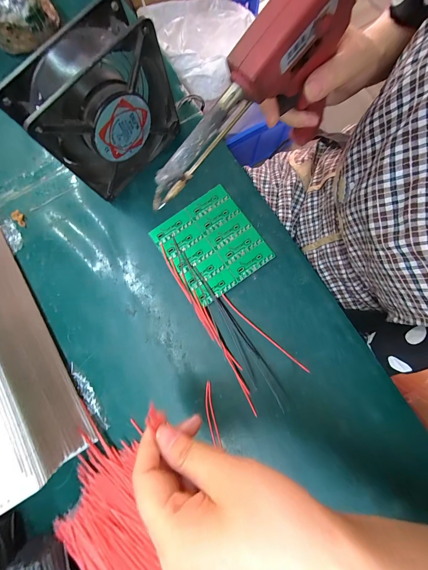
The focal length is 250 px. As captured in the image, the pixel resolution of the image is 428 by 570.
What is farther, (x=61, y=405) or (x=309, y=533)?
(x=61, y=405)

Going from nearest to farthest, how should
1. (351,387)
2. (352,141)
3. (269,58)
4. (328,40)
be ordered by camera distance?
1. (269,58)
2. (328,40)
3. (352,141)
4. (351,387)

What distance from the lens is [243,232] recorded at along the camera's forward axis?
0.257 metres

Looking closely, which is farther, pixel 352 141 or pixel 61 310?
pixel 61 310

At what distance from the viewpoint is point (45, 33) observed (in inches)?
10.91

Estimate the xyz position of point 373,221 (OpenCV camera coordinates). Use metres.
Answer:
(0.133, -0.054, 0.199)

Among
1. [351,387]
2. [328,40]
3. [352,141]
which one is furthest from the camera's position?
[351,387]

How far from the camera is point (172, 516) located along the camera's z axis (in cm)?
14.1

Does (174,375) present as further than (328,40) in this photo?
Yes

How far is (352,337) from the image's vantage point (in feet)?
0.829

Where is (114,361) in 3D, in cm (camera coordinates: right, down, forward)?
(-10.0, 7.4, 25.9)

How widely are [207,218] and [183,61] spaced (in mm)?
638

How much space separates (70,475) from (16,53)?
48.5 centimetres

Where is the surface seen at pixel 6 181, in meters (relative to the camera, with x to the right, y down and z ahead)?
(-0.242, -0.123, 0.279)

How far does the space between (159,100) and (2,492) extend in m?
0.353

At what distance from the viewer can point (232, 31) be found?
59.1 cm

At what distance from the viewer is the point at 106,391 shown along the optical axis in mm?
258

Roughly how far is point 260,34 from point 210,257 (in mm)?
175

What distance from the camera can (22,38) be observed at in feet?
0.879

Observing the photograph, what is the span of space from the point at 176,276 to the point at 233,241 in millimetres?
71

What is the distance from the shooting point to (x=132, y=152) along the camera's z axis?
0.239m

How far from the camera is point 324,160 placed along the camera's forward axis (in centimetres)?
34.6

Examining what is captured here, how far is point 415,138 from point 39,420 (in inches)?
14.63
